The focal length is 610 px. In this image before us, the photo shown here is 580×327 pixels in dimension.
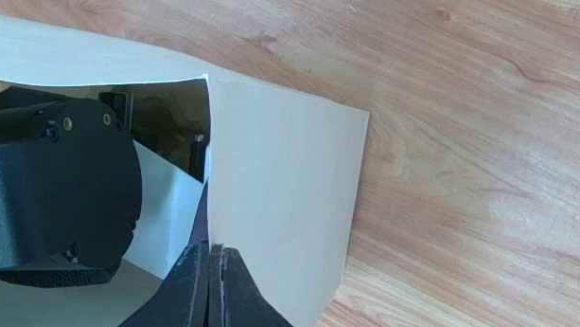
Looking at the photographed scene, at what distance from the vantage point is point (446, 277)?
39.8cm

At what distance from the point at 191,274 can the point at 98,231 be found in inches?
3.15

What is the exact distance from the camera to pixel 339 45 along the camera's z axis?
1.298 feet

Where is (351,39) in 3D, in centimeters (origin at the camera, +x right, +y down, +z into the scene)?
(3.7, -7.7, 39.4)

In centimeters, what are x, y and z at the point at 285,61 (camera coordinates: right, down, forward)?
(-0.5, -6.7, 40.6)

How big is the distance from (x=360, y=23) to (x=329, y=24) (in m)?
0.02

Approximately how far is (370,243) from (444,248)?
0.149 ft

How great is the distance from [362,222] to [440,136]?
72mm

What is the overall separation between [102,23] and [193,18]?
0.07 meters

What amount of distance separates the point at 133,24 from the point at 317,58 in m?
0.14

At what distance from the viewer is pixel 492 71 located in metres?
0.38

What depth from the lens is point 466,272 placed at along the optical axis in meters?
0.39

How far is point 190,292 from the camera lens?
4.19 inches

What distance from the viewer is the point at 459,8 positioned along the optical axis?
0.38 metres

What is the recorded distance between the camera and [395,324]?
1.348ft

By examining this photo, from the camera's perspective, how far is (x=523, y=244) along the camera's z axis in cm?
38.4

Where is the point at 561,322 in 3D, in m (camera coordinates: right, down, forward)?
(0.160, 0.096, 0.385)

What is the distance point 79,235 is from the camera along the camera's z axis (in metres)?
0.18
